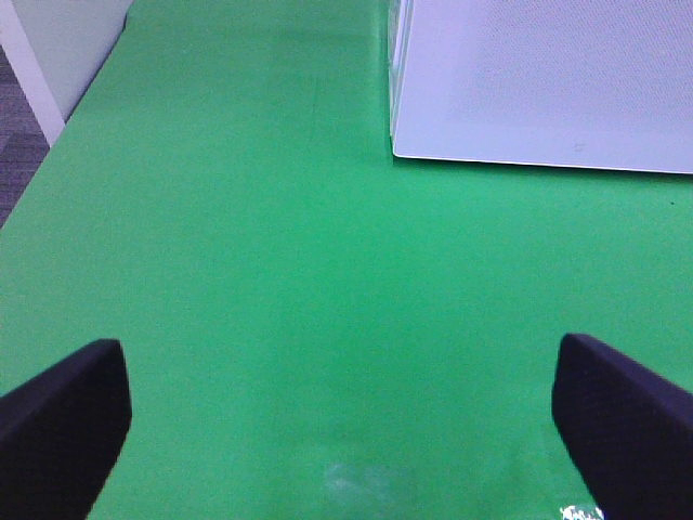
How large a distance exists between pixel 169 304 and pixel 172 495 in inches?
5.62

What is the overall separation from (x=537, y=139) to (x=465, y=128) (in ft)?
0.226

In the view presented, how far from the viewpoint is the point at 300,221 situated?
48.4 cm

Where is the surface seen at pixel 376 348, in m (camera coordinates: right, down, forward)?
(0.024, 0.084, 0.399)

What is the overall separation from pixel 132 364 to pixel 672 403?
369mm

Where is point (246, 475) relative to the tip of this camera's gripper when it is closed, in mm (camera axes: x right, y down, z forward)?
(-61, 118, 217)

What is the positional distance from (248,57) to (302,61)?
0.220 feet

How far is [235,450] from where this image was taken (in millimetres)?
348

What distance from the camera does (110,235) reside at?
468mm

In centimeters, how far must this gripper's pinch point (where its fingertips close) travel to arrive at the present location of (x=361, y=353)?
28.1

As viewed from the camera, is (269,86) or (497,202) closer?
(497,202)

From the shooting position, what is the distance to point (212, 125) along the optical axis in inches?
22.58

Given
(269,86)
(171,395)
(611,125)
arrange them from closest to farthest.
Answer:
(171,395) → (611,125) → (269,86)

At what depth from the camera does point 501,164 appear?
0.535 metres

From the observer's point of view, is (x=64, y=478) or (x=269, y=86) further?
(x=269, y=86)

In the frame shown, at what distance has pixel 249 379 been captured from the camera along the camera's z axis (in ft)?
1.247

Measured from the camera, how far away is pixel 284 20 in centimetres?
72.2

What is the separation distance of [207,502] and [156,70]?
1.621ft

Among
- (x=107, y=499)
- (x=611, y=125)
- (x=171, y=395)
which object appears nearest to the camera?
(x=107, y=499)

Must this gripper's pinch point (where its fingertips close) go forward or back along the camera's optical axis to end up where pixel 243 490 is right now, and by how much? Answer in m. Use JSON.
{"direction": "forward", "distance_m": 0.211}

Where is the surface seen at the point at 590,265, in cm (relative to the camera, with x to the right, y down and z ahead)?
(20.8, 2.5, 45.4)

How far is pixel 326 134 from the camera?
0.565 meters

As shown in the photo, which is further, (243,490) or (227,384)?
(227,384)

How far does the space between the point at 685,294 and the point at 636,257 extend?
4.6 cm

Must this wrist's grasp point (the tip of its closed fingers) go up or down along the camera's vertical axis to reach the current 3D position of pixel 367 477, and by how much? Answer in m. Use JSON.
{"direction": "down", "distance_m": 0.120}

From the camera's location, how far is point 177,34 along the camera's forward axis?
0.695m

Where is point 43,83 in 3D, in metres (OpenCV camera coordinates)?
(-0.304, -0.154, 0.545)
